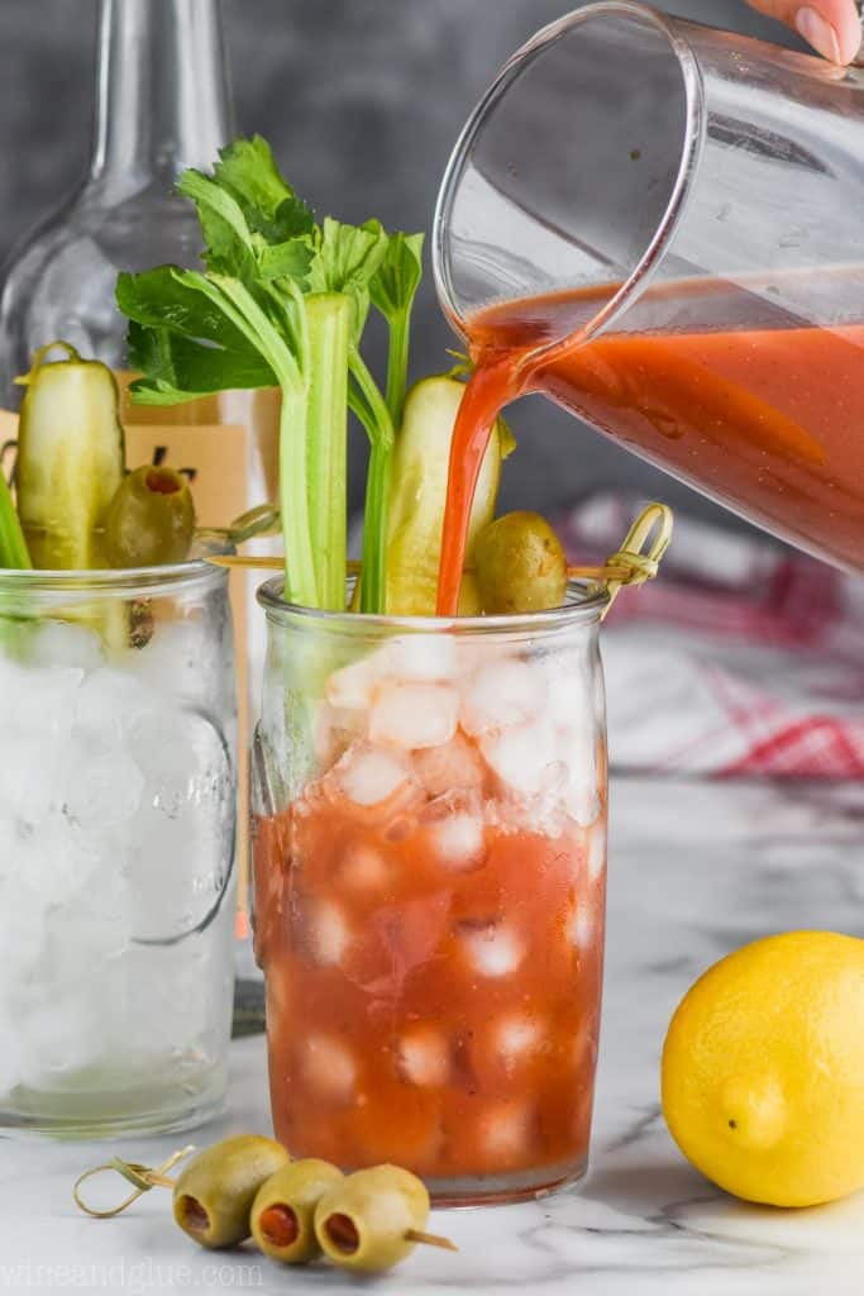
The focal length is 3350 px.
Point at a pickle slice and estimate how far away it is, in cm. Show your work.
Location: (430, 494)
Opposite edges: (413, 615), (448, 377)
Size in the image = √((448 − 413)² + (615 − 377)²) = 241 px
Real size ≈ 5.6 cm
Distance from the camera = focal length × real size ÷ size in the image = 3350 × 5.6 ÷ 241 = 77.8 cm
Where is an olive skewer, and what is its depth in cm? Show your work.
Location: (285, 1204)
Opposite edges: (80, 1176), (456, 1248)
Size in the image = √((456 − 80)² + (1248 − 1176)²) = 383 px
Real size ≈ 8.2 cm
Distance from the camera = focal length × real size ÷ size in the image = 3350 × 8.2 ÷ 383 = 71.7 cm
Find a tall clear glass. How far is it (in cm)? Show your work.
Location: (434, 892)
Opposite edges: (424, 623), (444, 1197)
Size in the image = √((444 − 424)² + (1197 − 623)²) = 574 px
Real size ≈ 12.8 cm
Distance from the camera = focal length × real size ÷ size in the image = 3350 × 12.8 ÷ 574 = 74.7 cm
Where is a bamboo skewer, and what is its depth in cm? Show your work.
Location: (607, 573)
Opposite edges: (208, 561), (666, 546)
Size in the image = √((666 − 208)² + (561 − 546)²) = 458 px
Real size ≈ 10.9 cm
Distance from the camera = focal length × real size ÷ size in the image = 3350 × 10.9 ÷ 458 = 79.7 cm
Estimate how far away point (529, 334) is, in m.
0.77
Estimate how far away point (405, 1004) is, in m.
0.74
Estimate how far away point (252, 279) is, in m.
0.76
